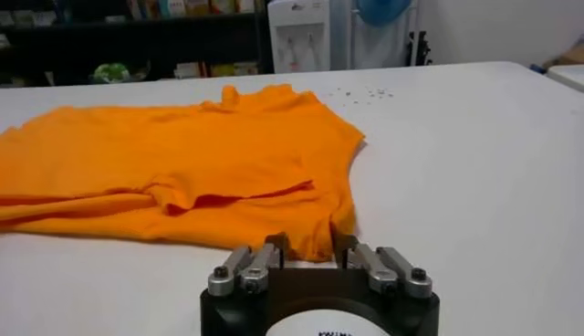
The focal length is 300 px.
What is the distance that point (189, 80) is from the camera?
66.4cm

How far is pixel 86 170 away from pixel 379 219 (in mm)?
338

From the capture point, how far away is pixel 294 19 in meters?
1.43

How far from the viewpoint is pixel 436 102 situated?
0.45 metres

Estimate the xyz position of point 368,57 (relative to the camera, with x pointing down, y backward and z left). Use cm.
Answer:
(-69.1, -182.3, -44.1)

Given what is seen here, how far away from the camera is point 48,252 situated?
0.814ft

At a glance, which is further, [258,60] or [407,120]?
[258,60]

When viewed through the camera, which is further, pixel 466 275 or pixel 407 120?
pixel 407 120

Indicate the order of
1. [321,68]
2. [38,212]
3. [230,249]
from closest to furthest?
[230,249] < [38,212] < [321,68]

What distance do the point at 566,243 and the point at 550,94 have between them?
33.8 centimetres

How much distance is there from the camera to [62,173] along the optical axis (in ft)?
1.15

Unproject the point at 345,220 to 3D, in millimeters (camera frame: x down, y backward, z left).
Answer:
(39, -241, -40)

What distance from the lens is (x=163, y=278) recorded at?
0.22 meters

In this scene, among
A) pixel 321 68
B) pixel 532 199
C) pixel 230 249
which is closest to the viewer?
pixel 230 249

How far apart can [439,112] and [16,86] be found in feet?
8.97

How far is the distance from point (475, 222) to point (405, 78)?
1.293ft

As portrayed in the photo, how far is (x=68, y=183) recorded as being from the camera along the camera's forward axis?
0.33 meters

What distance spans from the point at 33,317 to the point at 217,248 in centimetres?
12.4

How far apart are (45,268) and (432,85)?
0.56 meters

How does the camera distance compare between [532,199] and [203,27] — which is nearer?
[532,199]

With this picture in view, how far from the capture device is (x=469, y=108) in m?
0.43

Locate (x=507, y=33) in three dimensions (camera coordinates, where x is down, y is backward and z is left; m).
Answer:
(-0.776, -1.684, -1.195)

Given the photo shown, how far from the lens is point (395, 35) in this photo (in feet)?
5.74
